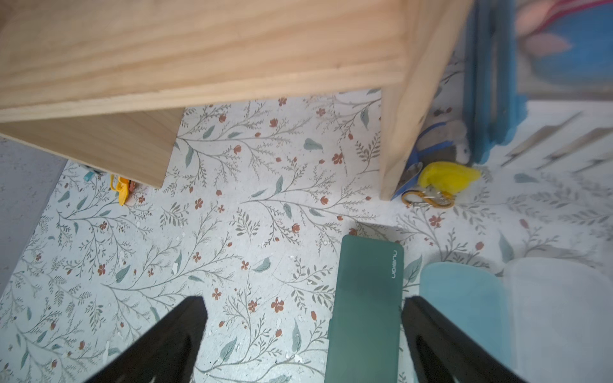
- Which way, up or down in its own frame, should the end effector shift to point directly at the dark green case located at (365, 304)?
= down
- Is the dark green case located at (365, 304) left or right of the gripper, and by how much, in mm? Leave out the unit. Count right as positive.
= 64
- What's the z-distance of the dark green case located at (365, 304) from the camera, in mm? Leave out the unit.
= 226
